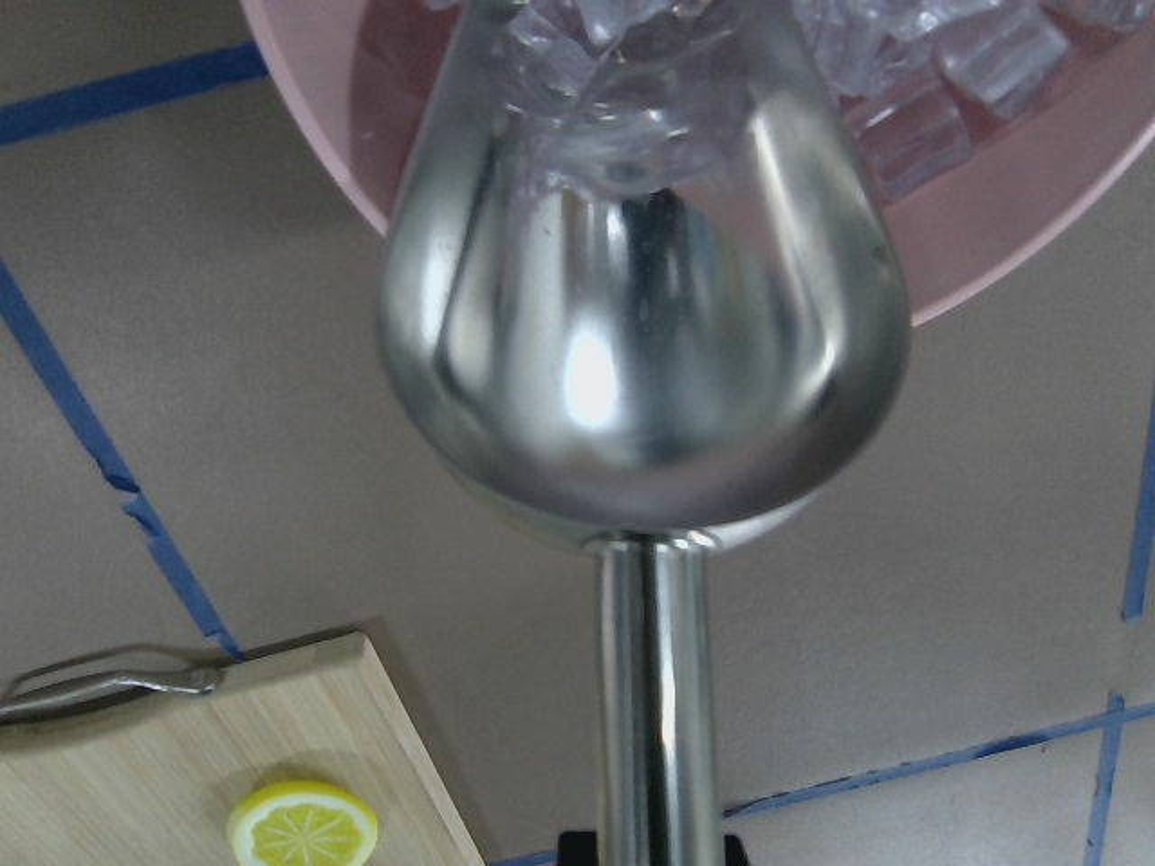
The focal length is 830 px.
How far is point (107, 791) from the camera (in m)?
0.359
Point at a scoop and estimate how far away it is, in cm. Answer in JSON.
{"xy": [646, 368], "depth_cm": 14.0}
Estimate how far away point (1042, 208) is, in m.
0.198
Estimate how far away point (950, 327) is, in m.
0.308
